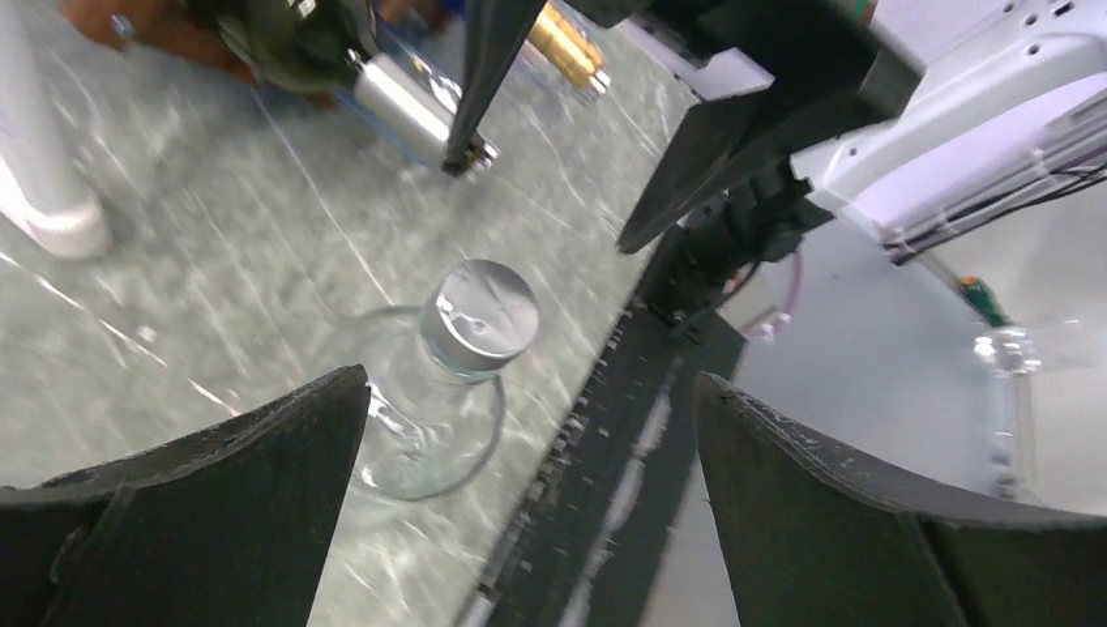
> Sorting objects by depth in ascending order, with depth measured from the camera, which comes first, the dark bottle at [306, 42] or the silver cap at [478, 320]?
The silver cap
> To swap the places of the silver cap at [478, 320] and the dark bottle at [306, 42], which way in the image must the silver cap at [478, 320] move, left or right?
Left
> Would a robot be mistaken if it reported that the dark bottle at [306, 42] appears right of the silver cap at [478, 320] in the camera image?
Yes
